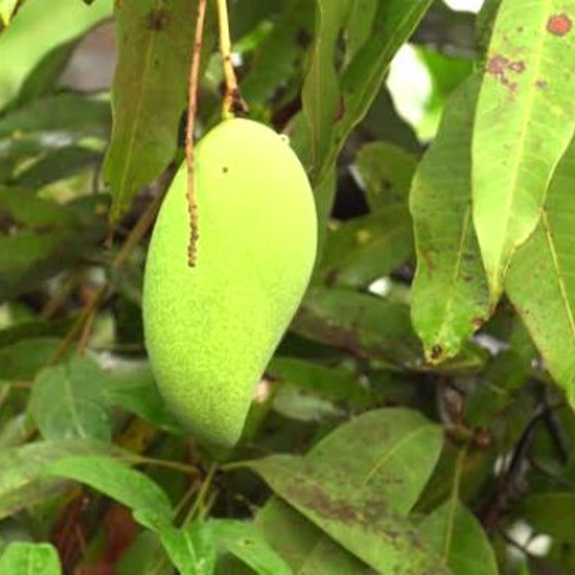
1. From this photo, how wide is the unripe mango at column 227, row 277 (cm)? Number only.
6
2. Give an estimate of the overall length of the unripe mango at column 227, row 277. Answer in cm. Number only.
12
3. Depth to the mango leaf at column 572, row 286, please. Answer in cm. Number only.
118
